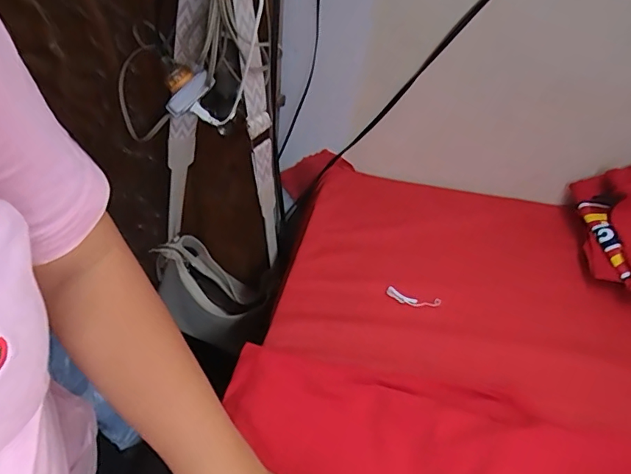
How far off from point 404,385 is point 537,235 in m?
0.35

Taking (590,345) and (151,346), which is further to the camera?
(590,345)

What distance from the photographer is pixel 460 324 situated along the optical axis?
606mm

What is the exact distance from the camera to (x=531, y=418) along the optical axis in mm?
500

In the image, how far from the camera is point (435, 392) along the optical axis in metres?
0.53

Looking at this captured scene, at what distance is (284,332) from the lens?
589 mm

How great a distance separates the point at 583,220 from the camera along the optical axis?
73.6cm

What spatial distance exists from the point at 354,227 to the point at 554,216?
333mm

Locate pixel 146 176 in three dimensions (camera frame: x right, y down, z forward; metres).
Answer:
(-0.287, -0.103, 0.818)

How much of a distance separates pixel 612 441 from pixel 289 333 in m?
0.36

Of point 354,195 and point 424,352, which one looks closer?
point 424,352

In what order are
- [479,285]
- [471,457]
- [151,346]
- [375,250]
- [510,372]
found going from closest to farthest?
1. [151,346]
2. [471,457]
3. [510,372]
4. [479,285]
5. [375,250]

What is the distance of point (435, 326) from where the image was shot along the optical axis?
607 millimetres

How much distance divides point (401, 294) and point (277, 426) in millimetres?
242

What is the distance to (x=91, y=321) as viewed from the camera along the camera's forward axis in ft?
1.18

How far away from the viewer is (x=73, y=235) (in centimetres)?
32.7

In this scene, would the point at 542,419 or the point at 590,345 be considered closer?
the point at 542,419

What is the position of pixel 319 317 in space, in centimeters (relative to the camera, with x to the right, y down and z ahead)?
(0.5, 10.3, 61.5)

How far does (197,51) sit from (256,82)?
83 millimetres

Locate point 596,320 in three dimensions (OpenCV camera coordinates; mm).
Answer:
(364, 108, 624)

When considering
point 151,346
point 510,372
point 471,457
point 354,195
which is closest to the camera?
point 151,346

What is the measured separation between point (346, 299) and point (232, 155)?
0.31m

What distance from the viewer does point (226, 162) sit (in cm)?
79.3
